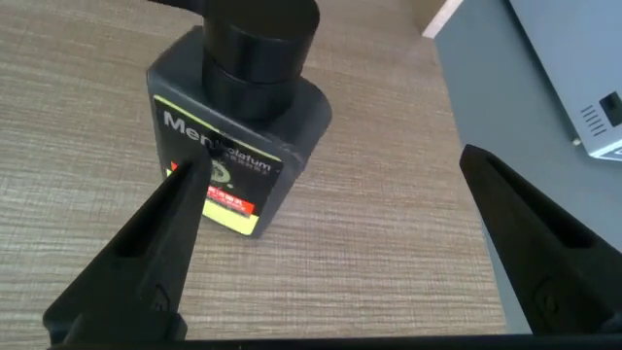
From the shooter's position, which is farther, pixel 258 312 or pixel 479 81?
pixel 479 81

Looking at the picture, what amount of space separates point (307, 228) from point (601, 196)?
1.820 metres

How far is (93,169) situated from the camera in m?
0.180

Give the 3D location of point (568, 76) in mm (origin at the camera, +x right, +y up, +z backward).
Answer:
(1285, 488, -1551)

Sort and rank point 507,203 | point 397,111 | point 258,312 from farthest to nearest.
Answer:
point 397,111 → point 258,312 → point 507,203

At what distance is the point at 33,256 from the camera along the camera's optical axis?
0.156m

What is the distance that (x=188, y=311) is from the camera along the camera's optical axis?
6.44 inches

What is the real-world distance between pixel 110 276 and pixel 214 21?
0.064 meters

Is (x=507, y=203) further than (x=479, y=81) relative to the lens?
No

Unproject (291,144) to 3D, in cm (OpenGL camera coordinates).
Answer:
(-0.6, 1.0, -10.5)

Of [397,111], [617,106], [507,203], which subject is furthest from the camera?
[617,106]

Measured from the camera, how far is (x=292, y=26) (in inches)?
3.21

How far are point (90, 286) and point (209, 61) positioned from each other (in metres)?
0.063

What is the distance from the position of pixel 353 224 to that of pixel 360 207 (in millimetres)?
14

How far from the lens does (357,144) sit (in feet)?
0.791

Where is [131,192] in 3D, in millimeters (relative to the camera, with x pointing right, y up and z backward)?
(-101, -10, -181)

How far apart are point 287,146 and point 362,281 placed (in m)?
0.126

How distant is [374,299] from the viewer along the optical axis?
194 mm

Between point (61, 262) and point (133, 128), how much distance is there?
84 millimetres

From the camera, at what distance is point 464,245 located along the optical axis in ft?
0.752

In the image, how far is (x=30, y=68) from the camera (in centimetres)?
19.5

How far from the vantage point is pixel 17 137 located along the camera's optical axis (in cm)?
17.6

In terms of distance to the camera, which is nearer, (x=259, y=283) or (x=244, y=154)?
(x=244, y=154)
